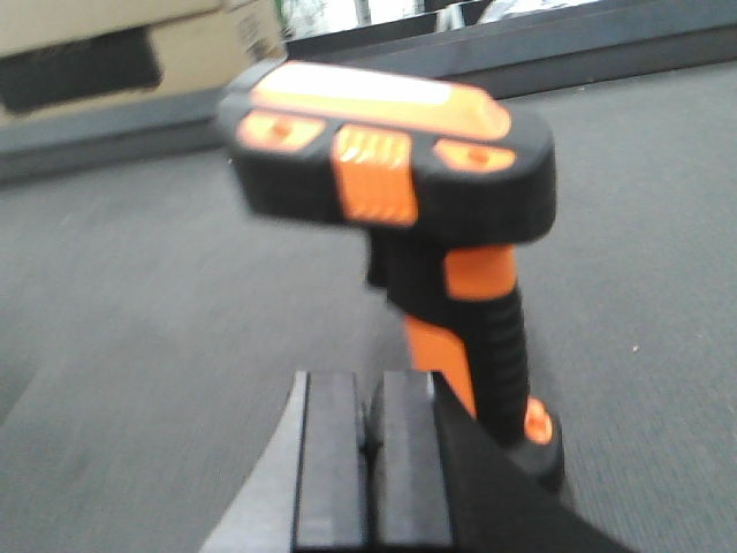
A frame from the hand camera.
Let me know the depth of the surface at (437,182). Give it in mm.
around 167 millimetres
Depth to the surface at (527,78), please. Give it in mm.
around 698 millimetres
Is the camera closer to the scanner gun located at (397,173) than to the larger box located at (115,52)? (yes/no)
yes
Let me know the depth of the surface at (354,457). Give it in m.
around 0.091 metres
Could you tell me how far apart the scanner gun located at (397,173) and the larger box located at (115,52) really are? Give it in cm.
around 70.5 centimetres
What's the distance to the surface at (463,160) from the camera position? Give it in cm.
around 16.8 centimetres
